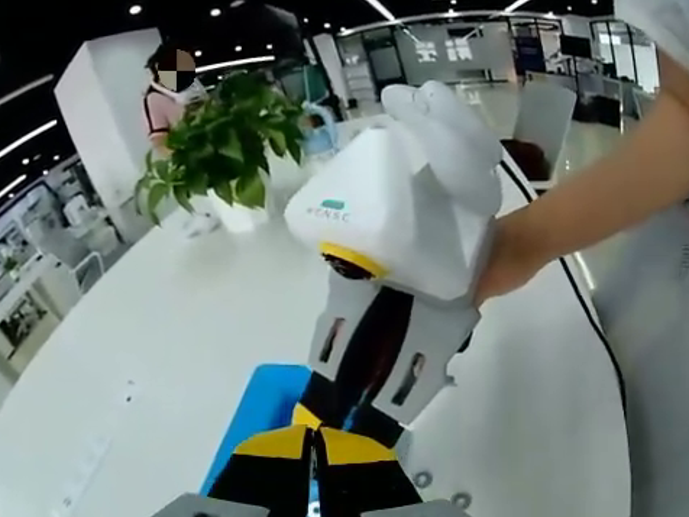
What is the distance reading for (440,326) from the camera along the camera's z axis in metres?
0.13

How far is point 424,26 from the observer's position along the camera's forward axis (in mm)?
4494

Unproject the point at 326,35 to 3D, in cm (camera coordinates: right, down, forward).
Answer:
(-24.2, -437.5, 481.8)

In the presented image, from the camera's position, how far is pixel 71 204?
2.11 metres

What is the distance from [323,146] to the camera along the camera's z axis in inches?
27.05

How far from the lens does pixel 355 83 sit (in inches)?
209.90

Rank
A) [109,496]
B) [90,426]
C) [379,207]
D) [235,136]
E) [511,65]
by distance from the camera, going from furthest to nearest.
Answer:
1. [511,65]
2. [235,136]
3. [90,426]
4. [109,496]
5. [379,207]

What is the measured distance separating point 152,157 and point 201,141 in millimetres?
162

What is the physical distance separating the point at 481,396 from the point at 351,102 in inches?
245.75

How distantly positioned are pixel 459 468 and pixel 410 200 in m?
0.22

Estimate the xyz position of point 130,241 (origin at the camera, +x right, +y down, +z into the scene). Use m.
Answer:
(-1.969, -0.194, 2.338)

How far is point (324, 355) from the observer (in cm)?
16.4

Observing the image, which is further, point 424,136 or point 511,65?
point 511,65

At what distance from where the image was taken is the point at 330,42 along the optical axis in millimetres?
4912

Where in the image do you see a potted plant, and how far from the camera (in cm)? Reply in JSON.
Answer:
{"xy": [220, 148], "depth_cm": 48.4}

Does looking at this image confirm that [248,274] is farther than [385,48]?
No

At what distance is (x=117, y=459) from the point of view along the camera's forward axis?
9.45 inches

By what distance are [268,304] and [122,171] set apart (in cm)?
289.1
